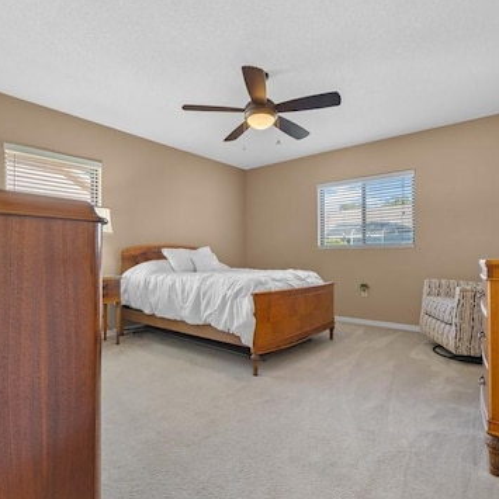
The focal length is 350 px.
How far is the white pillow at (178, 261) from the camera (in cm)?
439.1
